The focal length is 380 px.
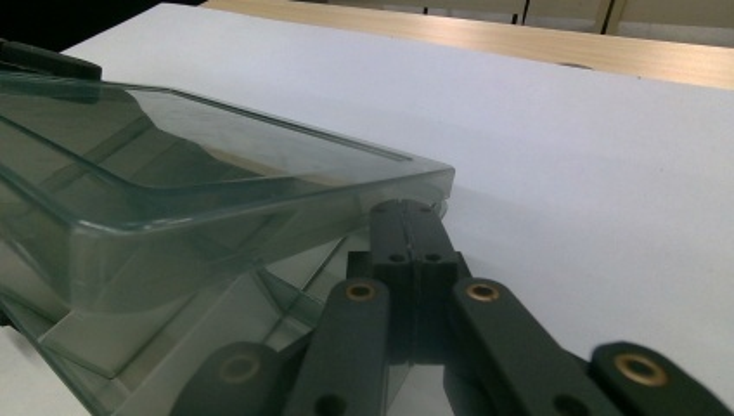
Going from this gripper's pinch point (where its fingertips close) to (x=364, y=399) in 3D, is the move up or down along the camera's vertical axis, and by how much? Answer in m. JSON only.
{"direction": "down", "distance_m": 0.018}

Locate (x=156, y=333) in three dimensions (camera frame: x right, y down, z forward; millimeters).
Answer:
(-96, 58, 171)

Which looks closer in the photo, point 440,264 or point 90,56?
point 440,264

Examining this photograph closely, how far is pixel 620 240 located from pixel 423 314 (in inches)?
5.65

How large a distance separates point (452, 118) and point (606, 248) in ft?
0.413

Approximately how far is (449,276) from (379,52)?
11.71 inches

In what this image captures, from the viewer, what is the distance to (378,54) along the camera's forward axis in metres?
0.334

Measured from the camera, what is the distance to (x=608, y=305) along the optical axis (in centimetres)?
15.5

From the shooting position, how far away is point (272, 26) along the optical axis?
41.5 centimetres

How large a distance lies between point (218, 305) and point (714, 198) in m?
0.230

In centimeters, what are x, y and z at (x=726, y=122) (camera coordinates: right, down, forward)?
(20.7, -4.9, 21.6)

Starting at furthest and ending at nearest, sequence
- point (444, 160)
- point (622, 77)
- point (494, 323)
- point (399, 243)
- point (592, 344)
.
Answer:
point (622, 77) → point (444, 160) → point (592, 344) → point (399, 243) → point (494, 323)

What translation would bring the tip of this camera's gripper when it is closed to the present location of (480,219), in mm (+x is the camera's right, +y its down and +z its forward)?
(50, 0, 83)

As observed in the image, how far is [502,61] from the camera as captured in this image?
0.296 meters

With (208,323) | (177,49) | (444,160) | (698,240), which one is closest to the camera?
(208,323)

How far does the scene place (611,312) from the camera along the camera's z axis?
0.503 ft

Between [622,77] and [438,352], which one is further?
[622,77]

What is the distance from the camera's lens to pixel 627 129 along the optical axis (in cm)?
22.4

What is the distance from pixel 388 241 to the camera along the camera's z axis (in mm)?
89

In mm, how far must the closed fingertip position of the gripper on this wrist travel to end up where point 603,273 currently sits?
112

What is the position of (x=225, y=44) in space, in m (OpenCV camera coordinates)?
(-0.150, -0.175, 0.401)

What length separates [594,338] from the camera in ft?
0.485

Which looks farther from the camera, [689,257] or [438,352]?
[689,257]

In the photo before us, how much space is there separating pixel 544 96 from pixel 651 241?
0.126 m

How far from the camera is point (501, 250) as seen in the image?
0.595 feet

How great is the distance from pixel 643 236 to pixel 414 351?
0.152m

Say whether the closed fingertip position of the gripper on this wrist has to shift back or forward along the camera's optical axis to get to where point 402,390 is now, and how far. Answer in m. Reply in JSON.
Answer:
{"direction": "forward", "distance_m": 0.033}
